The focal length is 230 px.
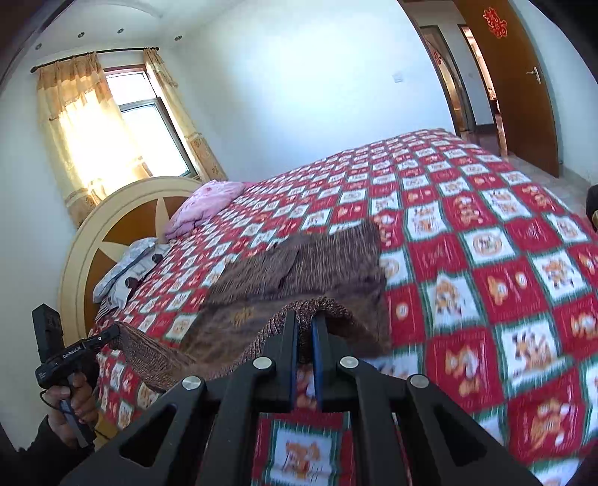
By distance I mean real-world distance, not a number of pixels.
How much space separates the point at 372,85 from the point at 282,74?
2.960 ft

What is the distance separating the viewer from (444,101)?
1.55 metres

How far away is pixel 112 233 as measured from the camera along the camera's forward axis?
110.3 centimetres

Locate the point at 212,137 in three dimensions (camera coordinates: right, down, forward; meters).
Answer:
(-1.024, -1.380, 2.238)

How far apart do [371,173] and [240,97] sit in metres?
2.10

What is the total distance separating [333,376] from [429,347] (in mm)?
202

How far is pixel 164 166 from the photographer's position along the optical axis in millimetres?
1688

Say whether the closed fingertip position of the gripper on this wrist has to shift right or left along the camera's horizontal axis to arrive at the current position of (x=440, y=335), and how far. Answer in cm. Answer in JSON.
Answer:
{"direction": "right", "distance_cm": 15.7}

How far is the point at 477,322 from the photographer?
0.20 metres

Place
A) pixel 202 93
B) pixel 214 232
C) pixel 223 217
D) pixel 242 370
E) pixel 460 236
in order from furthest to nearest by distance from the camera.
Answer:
pixel 202 93 → pixel 223 217 → pixel 214 232 → pixel 460 236 → pixel 242 370

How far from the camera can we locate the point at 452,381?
0.17 meters

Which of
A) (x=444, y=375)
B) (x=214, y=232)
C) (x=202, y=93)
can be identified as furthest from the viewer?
(x=202, y=93)

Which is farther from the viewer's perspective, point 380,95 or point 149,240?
point 380,95

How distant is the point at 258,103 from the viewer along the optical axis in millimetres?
2014

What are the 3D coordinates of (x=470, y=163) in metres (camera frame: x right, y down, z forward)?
(0.504, -0.280, 0.506)

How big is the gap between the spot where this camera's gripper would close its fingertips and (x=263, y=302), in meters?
0.29

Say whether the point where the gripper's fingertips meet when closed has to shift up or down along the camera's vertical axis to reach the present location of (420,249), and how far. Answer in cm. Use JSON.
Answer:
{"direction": "up", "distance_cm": 5.0}

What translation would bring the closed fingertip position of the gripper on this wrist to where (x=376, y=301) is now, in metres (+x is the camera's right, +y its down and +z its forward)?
(0.100, 0.023, 0.167)

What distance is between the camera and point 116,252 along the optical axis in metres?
1.12

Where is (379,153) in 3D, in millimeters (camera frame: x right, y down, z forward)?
(385, -515, 1004)

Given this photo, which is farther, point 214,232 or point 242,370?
point 214,232

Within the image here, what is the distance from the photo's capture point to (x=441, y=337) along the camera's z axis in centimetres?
21.4

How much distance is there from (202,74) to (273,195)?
221.3 cm

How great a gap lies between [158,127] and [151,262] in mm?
1476

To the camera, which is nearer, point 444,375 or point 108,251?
point 444,375

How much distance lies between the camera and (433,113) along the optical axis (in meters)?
1.67

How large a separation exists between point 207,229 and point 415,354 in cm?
115.3
